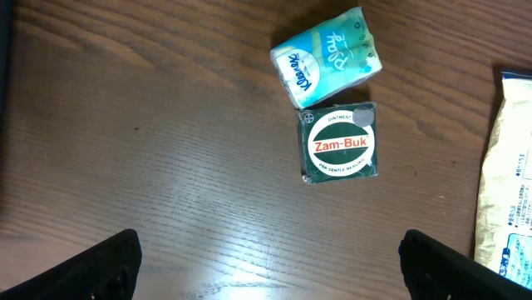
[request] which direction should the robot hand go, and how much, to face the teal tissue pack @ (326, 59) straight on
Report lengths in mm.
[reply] Right 44 mm, up 44 mm
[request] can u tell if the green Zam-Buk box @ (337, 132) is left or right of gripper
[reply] Right
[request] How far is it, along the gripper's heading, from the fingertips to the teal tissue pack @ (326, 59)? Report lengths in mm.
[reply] Approximately 141 mm
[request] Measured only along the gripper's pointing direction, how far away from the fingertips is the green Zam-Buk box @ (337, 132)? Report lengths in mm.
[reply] Approximately 136 mm
